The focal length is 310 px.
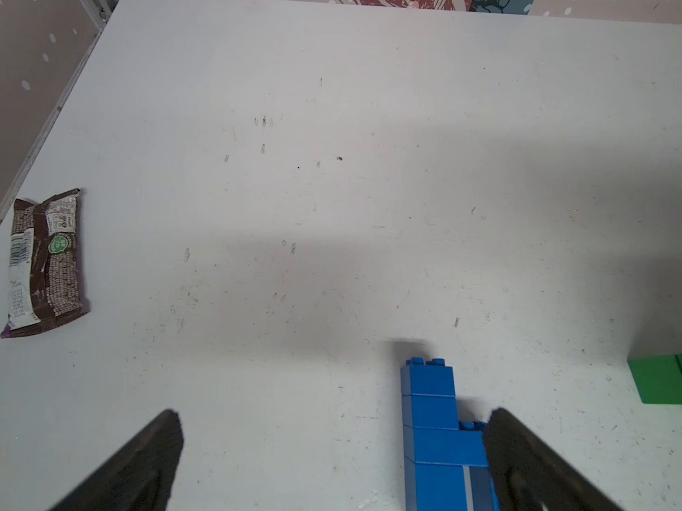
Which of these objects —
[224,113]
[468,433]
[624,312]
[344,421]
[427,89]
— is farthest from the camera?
[427,89]

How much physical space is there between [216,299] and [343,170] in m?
0.17

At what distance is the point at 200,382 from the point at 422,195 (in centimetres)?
25.9

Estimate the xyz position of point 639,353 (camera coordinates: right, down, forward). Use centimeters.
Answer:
(25.3, 7.8, 27.3)

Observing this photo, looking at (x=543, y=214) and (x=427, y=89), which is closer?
(x=543, y=214)

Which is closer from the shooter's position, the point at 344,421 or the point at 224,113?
the point at 344,421

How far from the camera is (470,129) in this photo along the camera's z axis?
0.36 meters

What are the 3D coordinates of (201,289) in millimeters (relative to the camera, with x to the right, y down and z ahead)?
(-125, 28, 274)

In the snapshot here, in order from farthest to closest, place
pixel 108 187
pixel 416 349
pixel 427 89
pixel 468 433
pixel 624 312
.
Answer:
pixel 427 89
pixel 108 187
pixel 624 312
pixel 416 349
pixel 468 433

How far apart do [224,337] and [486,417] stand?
0.716 ft

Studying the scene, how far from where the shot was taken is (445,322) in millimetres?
274

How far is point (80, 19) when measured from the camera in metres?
0.43

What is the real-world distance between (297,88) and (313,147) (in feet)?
0.29

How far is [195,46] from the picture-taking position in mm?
391

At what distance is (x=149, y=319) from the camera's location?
26.2 centimetres

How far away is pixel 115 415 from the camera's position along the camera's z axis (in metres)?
0.23

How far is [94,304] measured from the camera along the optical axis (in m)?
0.26

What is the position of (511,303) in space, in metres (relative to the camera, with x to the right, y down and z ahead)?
(0.151, 0.040, 0.283)

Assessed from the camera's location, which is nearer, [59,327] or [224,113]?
[59,327]

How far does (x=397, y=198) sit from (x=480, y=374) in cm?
16.6

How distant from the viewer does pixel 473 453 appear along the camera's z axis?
0.21 metres

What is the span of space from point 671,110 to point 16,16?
0.79 m

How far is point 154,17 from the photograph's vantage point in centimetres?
40.9
